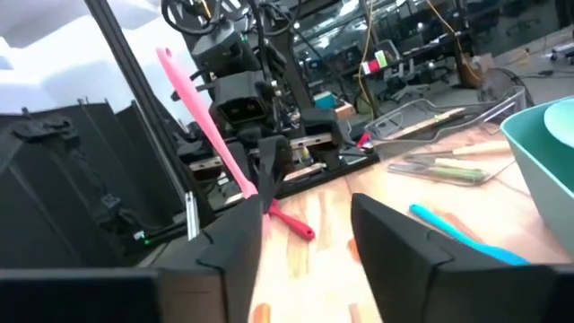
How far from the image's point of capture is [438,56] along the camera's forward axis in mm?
3939

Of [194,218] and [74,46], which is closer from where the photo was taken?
[194,218]

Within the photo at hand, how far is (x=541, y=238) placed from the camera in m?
0.312

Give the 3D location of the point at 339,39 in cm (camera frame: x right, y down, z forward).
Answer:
(79.0, -174.4, 420.4)

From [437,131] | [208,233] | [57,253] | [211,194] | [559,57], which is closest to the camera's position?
[208,233]

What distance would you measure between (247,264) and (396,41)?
15.051ft

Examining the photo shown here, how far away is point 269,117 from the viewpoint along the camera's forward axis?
1.069 ft

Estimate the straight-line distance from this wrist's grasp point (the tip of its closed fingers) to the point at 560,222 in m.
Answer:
0.284

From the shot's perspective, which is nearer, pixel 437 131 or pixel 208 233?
pixel 208 233

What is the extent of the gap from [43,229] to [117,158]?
120.6cm

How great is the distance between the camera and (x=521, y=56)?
3782 millimetres

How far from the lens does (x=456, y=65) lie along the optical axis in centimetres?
390.5

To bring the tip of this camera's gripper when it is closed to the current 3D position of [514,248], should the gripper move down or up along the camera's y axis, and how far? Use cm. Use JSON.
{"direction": "down", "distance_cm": 7.7}

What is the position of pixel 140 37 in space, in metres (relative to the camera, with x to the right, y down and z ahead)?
(-1.708, -1.460, 3.424)

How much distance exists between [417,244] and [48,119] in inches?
35.16

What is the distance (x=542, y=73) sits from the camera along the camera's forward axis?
3431 mm

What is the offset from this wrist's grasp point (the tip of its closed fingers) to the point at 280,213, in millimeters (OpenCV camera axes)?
(-20, 97, 525)

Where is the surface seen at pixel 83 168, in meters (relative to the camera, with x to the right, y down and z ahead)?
(-0.521, 0.020, 0.750)

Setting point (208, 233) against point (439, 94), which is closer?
point (208, 233)

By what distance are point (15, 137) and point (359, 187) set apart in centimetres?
77.9

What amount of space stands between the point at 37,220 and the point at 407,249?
8.782 ft

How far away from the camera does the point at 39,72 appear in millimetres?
3046

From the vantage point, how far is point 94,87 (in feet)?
10.731

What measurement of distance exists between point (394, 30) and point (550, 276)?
462.1 cm

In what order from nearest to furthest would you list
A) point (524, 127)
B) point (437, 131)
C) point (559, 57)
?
point (524, 127) < point (437, 131) < point (559, 57)

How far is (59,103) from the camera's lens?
10.045ft

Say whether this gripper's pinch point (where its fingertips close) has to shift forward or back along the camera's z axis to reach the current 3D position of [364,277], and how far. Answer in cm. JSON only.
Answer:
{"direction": "forward", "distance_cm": 25.9}
